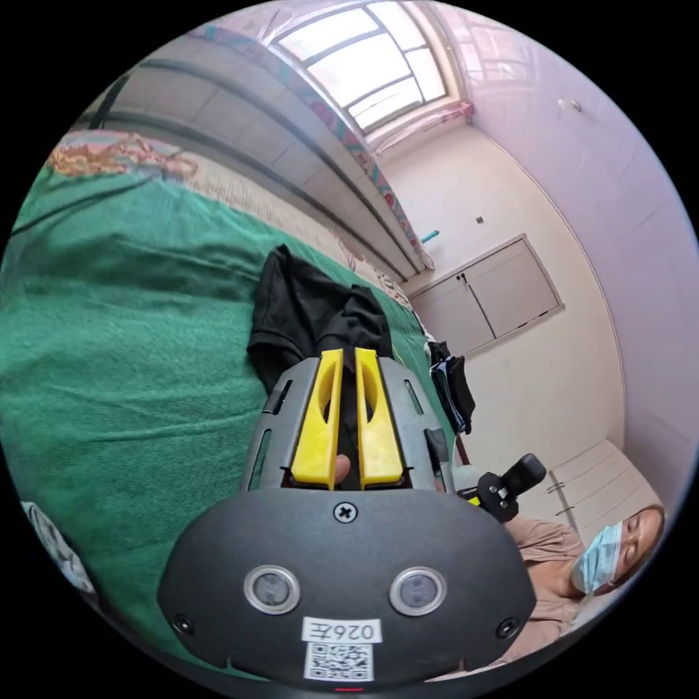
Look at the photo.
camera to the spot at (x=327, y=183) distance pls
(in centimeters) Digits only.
109.9
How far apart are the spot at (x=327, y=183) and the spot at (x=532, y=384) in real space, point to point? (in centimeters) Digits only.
375.6
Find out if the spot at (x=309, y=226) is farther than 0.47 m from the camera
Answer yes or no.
yes
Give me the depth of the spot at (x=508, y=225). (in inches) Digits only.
94.0
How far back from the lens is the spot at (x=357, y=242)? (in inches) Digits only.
74.9
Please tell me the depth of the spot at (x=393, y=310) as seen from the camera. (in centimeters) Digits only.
103.9
